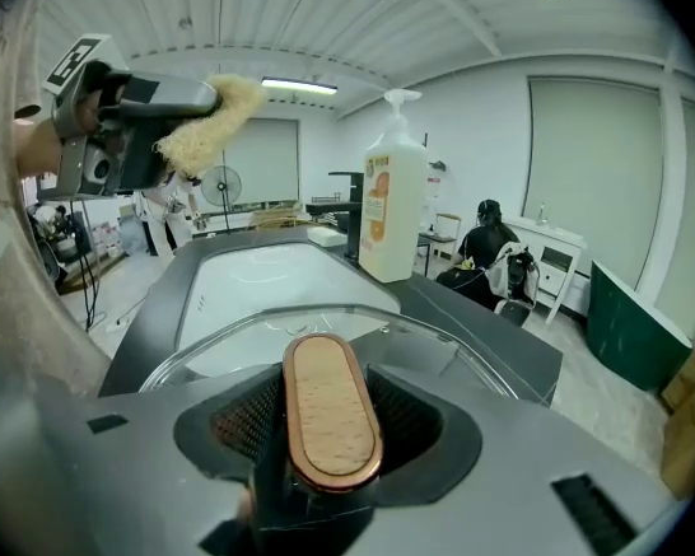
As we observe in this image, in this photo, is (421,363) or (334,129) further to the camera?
(334,129)

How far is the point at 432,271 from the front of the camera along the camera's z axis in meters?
2.250

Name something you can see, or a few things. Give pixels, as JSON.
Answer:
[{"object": "wood-topped handle", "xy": [331, 417]}]

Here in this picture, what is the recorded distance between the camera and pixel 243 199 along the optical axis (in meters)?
3.980

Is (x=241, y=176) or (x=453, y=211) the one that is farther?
(x=241, y=176)

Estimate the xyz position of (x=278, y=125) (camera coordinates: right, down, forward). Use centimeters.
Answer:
(-157.1, -363.6, 363.4)

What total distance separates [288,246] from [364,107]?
4593 millimetres

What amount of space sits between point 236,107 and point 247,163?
491.3 centimetres

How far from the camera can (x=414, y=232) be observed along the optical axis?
11.76 inches

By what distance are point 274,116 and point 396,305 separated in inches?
205.79

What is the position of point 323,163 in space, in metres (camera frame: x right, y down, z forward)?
(-0.570, -2.992, 4.533)

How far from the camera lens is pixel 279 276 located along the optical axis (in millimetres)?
366

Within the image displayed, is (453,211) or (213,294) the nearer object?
(213,294)

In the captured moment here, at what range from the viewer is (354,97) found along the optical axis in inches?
129.37

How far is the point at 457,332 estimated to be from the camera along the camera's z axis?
0.222 meters

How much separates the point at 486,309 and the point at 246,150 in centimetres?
507.6

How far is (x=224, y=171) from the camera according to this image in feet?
11.122

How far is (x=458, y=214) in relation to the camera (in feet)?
8.237
